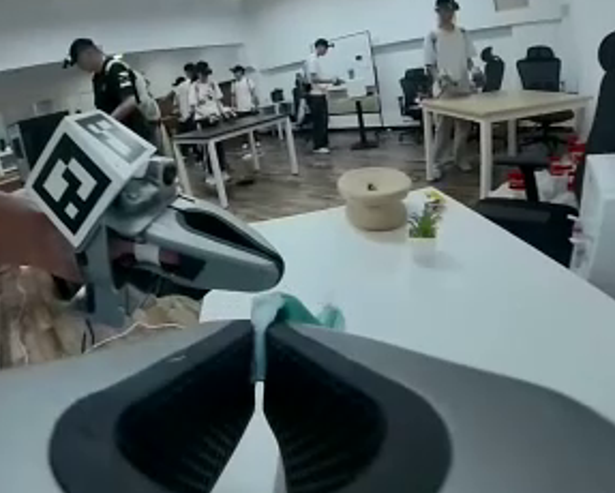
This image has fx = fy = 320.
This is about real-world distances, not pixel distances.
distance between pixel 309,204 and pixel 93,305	286 centimeters.
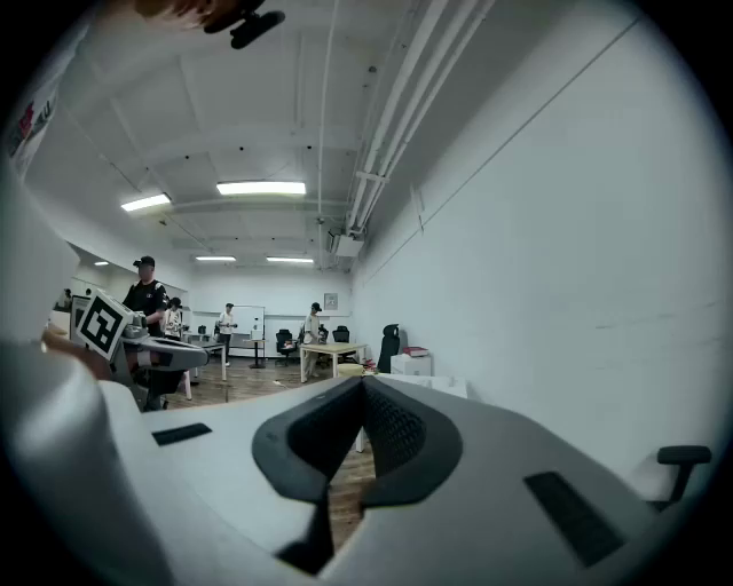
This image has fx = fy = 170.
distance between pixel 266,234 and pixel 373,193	341 centimeters.
